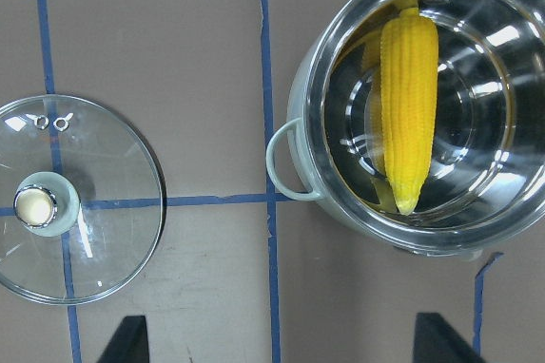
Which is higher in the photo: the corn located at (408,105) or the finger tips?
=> The corn located at (408,105) is higher in the photo.
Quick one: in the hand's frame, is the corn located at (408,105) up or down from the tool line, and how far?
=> Move 8.7 centimetres up.
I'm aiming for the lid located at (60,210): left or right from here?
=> Easy: left.
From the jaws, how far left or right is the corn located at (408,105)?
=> Roughly 12.7 centimetres right.
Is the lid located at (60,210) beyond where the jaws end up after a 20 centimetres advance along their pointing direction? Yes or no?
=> yes
